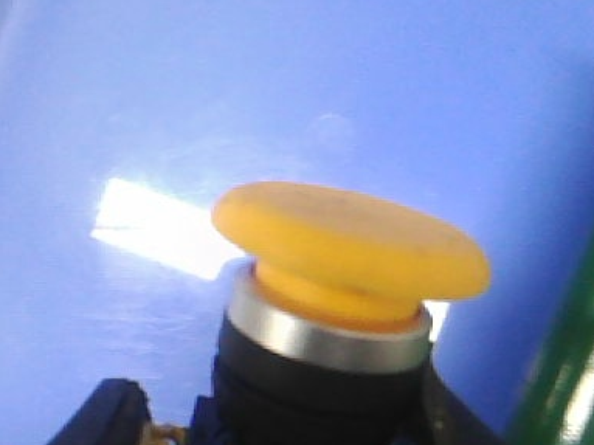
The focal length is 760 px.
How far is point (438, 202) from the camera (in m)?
0.232
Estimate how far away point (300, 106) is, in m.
0.236
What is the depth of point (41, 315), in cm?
23.6
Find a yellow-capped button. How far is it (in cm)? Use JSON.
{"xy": [351, 261], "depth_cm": 10.6}
